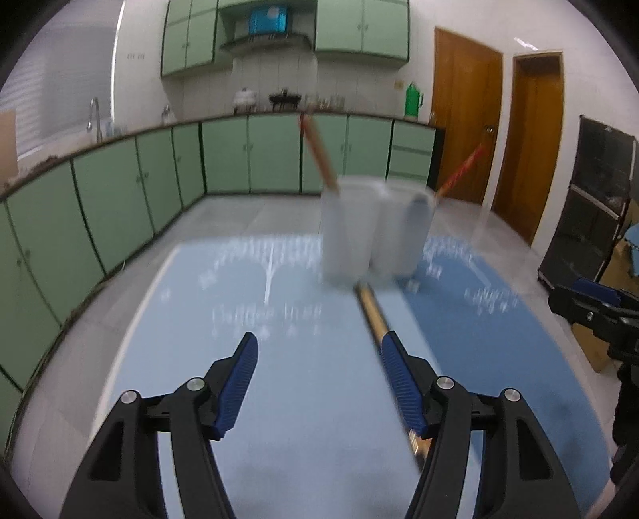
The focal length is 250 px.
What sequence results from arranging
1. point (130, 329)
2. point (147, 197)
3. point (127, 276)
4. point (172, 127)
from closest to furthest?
point (130, 329)
point (127, 276)
point (147, 197)
point (172, 127)

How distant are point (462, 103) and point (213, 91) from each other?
2683 mm

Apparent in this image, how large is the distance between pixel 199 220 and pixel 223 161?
2.180 feet

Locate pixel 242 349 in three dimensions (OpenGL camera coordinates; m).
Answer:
(-0.034, -0.034, -0.100)

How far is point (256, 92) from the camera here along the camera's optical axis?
197.1 centimetres

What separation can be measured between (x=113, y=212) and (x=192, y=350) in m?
1.356

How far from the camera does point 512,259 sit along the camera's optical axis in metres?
1.454

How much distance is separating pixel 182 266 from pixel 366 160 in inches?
73.91

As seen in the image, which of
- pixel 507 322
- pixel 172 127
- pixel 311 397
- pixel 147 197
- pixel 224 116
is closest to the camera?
pixel 311 397

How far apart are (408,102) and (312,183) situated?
3.662 ft

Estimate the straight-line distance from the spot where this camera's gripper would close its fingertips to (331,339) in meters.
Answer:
0.128

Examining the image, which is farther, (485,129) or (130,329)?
(485,129)

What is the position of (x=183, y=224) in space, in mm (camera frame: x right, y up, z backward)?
(-1037, 361, -1644)

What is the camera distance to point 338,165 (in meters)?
1.918

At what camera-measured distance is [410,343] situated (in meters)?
0.249

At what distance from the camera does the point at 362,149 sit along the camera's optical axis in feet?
5.947

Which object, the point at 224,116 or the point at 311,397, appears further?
the point at 224,116

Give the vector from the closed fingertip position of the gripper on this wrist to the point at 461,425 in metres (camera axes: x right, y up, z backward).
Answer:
(0.041, -0.010, 0.079)

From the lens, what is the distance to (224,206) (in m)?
1.923

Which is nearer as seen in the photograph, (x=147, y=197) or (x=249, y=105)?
(x=147, y=197)

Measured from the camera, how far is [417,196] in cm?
27.4

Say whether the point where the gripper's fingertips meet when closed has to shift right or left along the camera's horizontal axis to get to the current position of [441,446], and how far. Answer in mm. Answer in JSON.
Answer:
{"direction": "right", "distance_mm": 32}

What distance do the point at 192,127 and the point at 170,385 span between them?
2.203 meters

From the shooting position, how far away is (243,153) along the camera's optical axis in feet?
6.217

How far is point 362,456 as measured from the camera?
0.153 metres

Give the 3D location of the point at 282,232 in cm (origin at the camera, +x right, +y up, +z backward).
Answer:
(-23.9, 24.6, -154.1)

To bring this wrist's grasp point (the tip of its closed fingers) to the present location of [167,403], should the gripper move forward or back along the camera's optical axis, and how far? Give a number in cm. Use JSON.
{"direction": "back", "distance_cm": 6.6}
